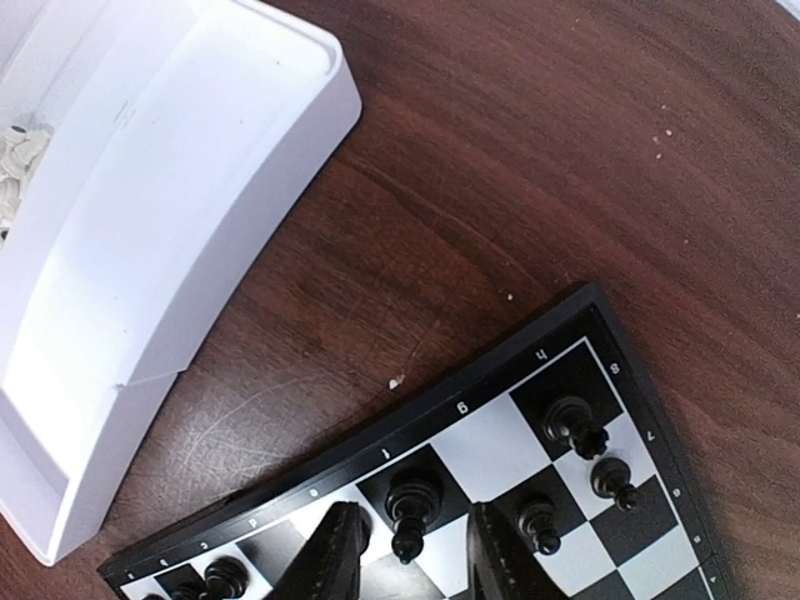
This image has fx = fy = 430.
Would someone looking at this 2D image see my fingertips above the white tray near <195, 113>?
No.

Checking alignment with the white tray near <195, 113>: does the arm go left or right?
It's left for the white tray near <195, 113>.

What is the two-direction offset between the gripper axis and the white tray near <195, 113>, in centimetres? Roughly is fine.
It's 9 centimetres left and 10 centimetres up.

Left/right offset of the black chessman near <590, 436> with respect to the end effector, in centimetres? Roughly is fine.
I'd say 5 centimetres right.

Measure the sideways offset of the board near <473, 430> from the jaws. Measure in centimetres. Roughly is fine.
I'd say 2 centimetres right.

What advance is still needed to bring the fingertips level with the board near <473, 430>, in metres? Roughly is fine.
0.05 metres.

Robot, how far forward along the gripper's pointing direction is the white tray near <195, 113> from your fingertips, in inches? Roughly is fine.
4 inches forward.

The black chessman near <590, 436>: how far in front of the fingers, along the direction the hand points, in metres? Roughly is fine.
0.02 metres forward.

